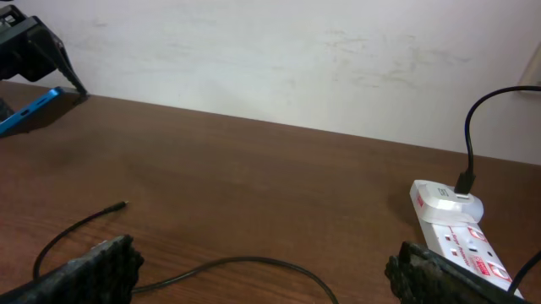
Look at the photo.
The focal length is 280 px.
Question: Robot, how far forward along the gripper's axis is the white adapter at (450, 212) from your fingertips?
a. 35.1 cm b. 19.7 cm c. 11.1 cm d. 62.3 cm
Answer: b.

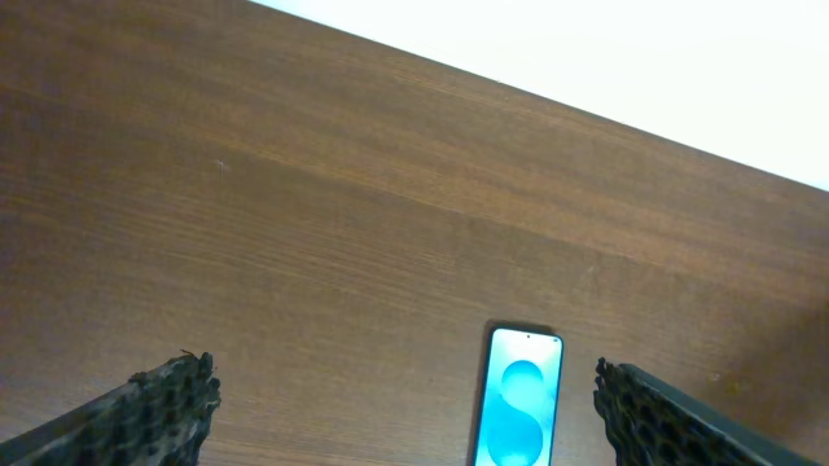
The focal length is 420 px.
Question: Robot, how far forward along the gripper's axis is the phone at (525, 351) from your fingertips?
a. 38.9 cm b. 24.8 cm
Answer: b.

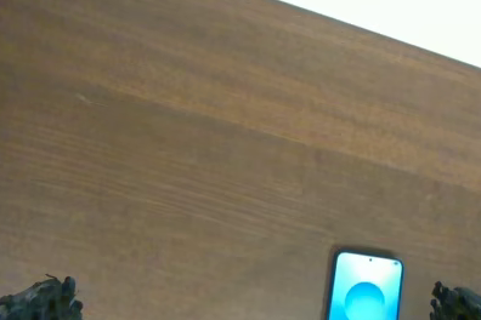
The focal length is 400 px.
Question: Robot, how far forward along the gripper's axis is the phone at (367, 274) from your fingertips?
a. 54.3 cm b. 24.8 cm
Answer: b.

